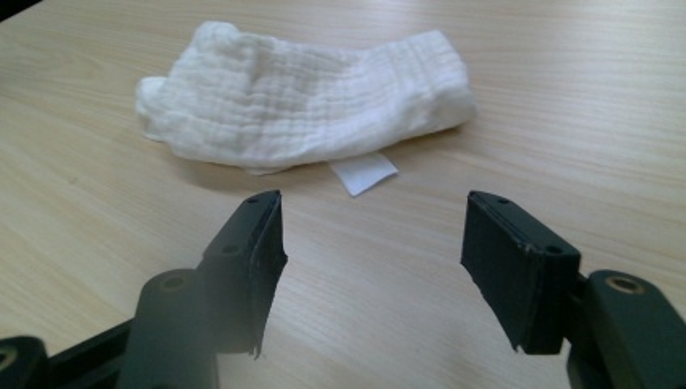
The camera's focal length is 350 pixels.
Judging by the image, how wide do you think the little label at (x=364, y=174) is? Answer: Measured across, the little label at (x=364, y=174) comes to 2.9 cm.
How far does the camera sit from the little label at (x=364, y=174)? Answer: The distance between the lens and the little label at (x=364, y=174) is 19.2 cm.
